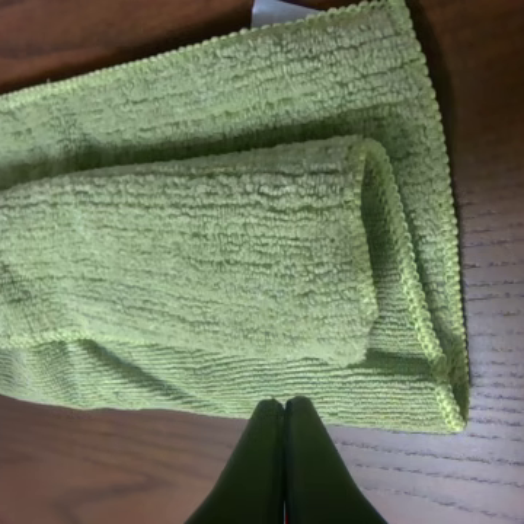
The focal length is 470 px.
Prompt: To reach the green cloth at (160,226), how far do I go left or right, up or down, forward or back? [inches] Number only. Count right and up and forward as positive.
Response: [-1.3, 0.9, 2.1]

